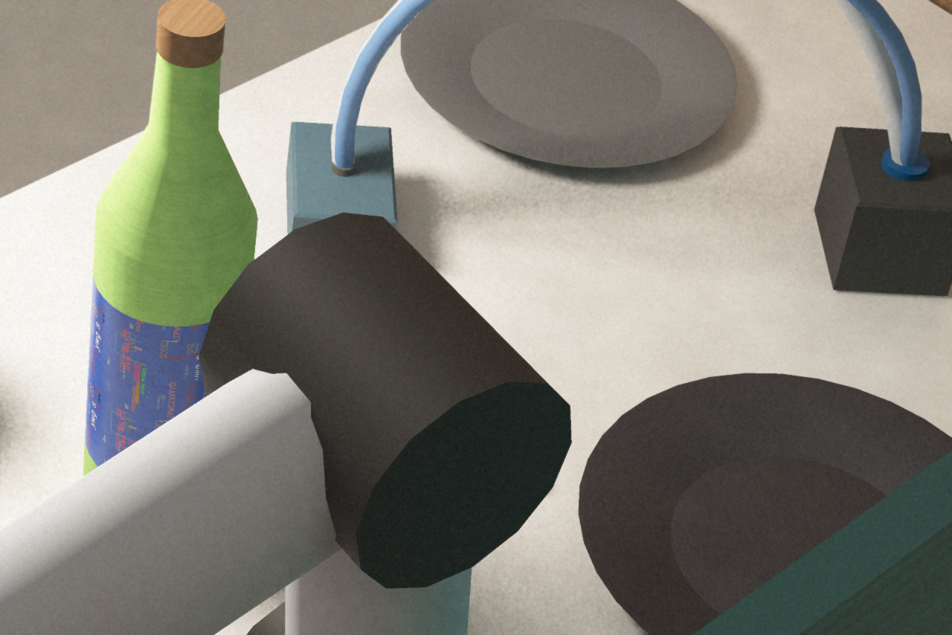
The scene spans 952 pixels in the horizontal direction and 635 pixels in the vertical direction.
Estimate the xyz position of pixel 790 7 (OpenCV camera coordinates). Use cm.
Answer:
(20.6, -20.3, 186.1)

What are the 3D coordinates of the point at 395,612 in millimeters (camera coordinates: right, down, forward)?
(-30, 110, 1056)

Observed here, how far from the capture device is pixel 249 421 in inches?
38.69

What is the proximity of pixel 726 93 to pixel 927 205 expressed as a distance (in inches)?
7.54

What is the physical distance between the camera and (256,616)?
4.603ft

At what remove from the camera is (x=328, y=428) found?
0.978m

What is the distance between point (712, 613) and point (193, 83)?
0.392m

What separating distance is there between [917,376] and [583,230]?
0.213 metres

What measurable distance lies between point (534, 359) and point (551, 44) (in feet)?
0.961

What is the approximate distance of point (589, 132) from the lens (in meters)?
1.725

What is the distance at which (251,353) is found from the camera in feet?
3.295

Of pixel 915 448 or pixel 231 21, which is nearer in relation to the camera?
pixel 915 448

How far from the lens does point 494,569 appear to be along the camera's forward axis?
1.448 meters

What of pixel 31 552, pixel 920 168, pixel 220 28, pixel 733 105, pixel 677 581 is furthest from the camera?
pixel 733 105

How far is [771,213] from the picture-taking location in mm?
1695

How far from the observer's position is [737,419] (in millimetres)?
1538

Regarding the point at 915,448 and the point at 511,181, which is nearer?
the point at 915,448
